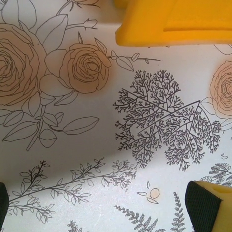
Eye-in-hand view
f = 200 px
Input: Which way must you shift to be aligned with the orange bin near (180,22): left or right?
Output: right
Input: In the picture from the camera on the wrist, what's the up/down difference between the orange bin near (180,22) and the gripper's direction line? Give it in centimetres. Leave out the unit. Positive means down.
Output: -7.3
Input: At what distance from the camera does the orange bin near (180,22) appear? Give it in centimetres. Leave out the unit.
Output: 7.7
